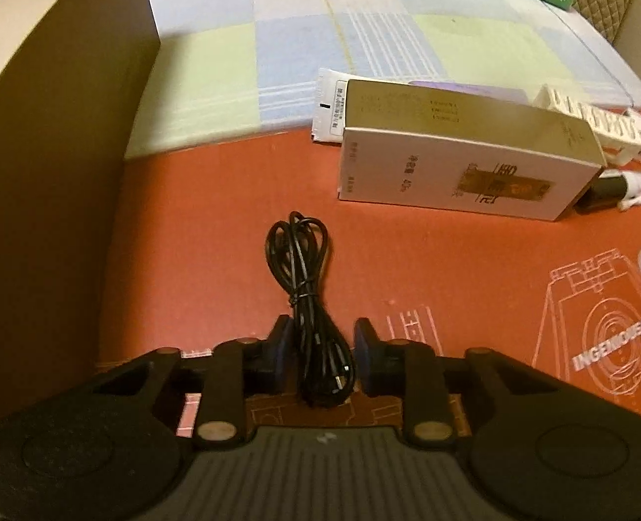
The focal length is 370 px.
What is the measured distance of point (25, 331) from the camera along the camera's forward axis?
0.353 ft

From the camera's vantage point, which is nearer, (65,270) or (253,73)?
(65,270)

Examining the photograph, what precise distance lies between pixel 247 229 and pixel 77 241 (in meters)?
0.092

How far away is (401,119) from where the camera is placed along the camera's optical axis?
0.507 ft

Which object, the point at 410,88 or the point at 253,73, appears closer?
the point at 410,88

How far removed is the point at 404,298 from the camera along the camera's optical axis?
0.592 ft

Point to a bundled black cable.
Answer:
(307, 298)

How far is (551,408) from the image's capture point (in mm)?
61

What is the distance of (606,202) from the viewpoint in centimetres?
19.1

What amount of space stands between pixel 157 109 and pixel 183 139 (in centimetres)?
4.3

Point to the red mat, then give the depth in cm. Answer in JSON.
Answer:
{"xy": [435, 268], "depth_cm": 18.7}

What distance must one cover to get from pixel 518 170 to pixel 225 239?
0.513ft

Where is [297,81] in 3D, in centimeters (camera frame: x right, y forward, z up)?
(-1.7, 24.2, 12.8)

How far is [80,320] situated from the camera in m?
0.153

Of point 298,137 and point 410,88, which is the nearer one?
point 410,88

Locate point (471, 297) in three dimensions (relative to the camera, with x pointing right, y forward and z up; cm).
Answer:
(7.8, 18.0, -2.0)

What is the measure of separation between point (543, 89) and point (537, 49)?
14.3 cm

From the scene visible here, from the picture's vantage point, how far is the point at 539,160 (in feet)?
0.502

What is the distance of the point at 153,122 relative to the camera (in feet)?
0.746
